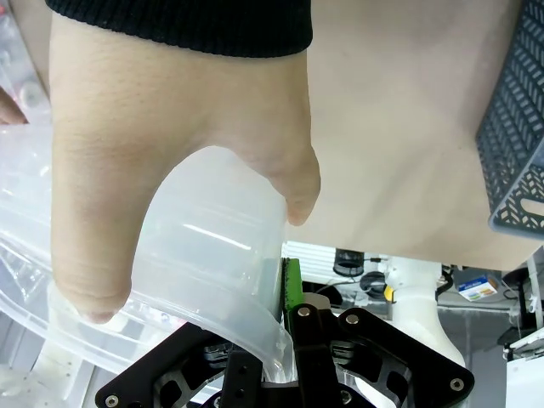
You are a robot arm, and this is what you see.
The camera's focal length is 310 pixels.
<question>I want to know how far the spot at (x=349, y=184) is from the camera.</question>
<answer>44.5 cm.</answer>
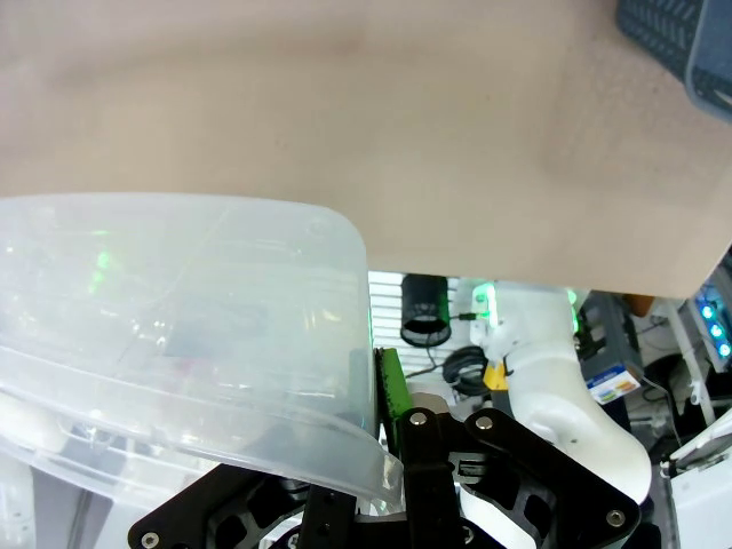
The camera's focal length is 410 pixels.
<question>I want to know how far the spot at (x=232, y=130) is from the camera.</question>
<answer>35.2 cm.</answer>
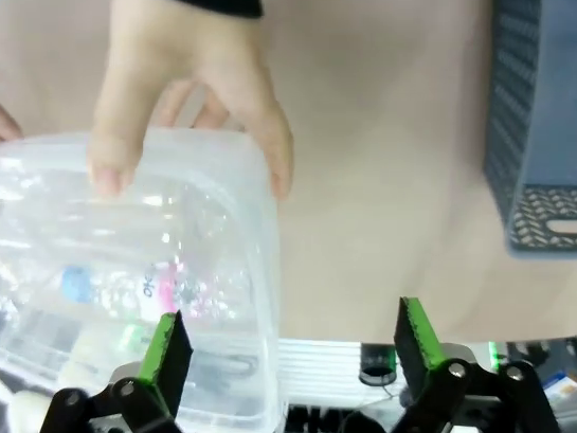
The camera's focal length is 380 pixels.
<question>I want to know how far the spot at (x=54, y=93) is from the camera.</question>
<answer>41.6 cm.</answer>
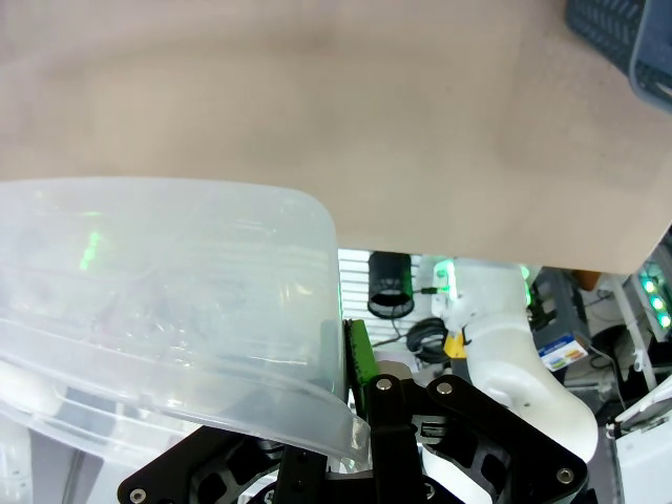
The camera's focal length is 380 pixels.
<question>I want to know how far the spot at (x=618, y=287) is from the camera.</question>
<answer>148.1 cm.</answer>
